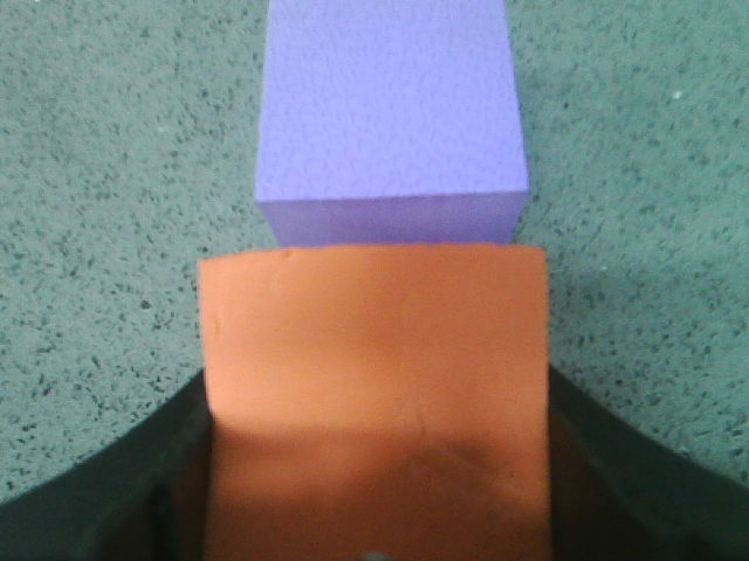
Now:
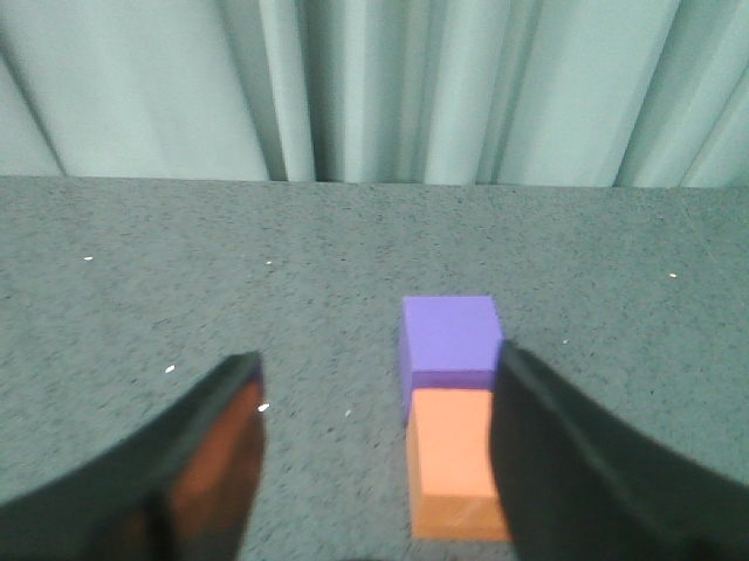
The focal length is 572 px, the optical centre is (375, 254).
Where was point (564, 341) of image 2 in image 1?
[676, 95]
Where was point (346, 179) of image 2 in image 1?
out of view
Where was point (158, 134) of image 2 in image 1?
out of view
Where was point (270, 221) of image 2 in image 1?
out of view
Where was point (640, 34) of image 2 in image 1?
out of view
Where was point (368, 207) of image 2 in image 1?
out of view
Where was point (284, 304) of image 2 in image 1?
[97, 40]
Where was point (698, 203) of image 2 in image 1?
out of view
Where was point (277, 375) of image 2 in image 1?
[63, 190]
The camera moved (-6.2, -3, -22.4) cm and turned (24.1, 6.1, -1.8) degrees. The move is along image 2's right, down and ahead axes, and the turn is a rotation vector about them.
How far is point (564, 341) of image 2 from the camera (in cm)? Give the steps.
In image 1: (676, 95)
Lens distortion: small
With the camera's turn undone = (676, 95) rotated by (-24.1, -6.1, 1.8) degrees = (597, 350)
Disparity in x = 597 − 564 = 33 px
Pixels from centre = 597 − 375 = 222 px
Depth = (focal length × move right − pixels from centre × move ahead) / disparity = (572 × (-6.2) − 222 × (-22.4)) / 33 = (-3546.4 − (-4972.8)) / 33 = 1426.4 / 33 = 43.2 cm
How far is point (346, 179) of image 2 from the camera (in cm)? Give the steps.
In image 1: out of view, so can't triangulate
Depth by eye ≈ 59.4 cm
